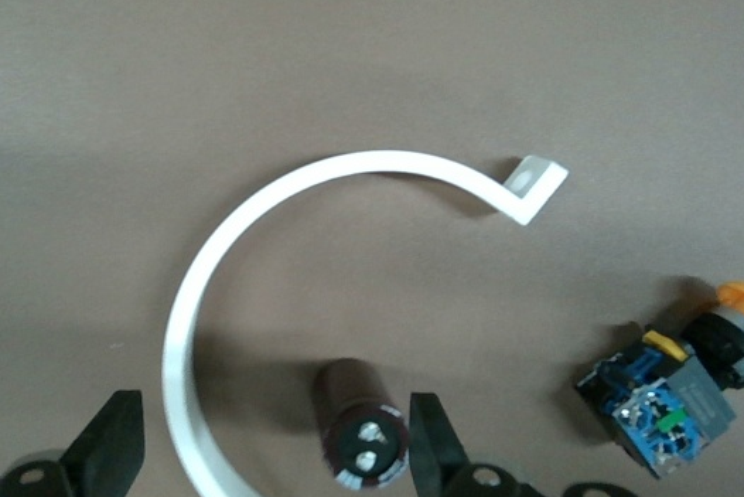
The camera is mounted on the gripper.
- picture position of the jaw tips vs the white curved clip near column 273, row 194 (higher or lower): Lower.
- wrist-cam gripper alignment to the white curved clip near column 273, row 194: Left by 2 millimeters, up by 70 millimeters.
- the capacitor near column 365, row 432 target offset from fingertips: Right by 28 millimeters, down by 4 millimeters, forward by 7 millimeters.
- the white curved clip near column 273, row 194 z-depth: 187 millimeters.
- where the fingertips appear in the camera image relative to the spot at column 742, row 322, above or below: Below.
